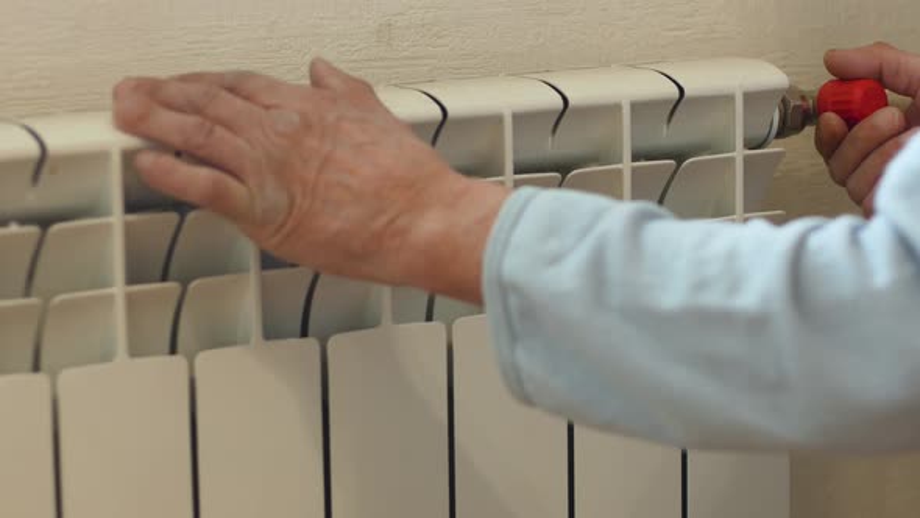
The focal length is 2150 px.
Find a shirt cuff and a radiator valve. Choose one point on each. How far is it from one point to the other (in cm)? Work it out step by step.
Shirt cuff: pixel (498, 289), depth ≈ 113.4 cm
Radiator valve: pixel (830, 102), depth ≈ 144.4 cm
Difference in the image plane ≈ 25.9 cm
Depth difference = 144.4 − 113.4 = 31.0 cm
Distance = √(difference in the image plane² + depth difference²) = √(25.9² + 31.0²) = 40.4 cm
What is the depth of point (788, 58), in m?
1.567
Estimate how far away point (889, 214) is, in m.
1.095
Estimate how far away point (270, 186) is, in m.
1.185
